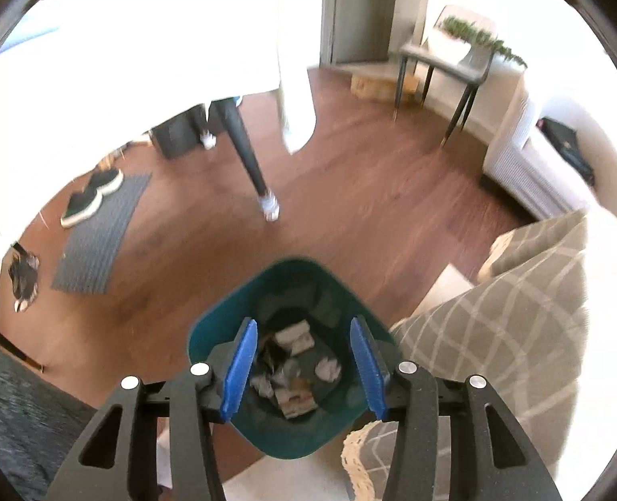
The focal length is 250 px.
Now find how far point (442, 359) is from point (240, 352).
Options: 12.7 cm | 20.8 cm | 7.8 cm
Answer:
20.8 cm
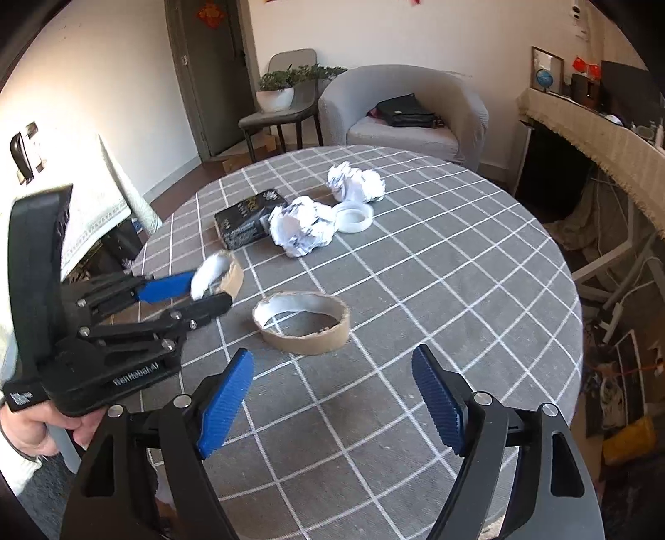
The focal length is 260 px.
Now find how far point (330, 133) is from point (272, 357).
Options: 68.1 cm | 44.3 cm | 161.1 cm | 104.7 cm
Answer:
104.7 cm
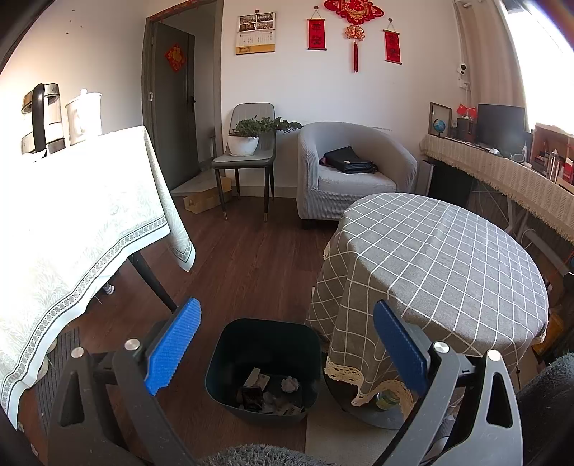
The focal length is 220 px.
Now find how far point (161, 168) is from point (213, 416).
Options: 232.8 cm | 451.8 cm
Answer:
232.8 cm
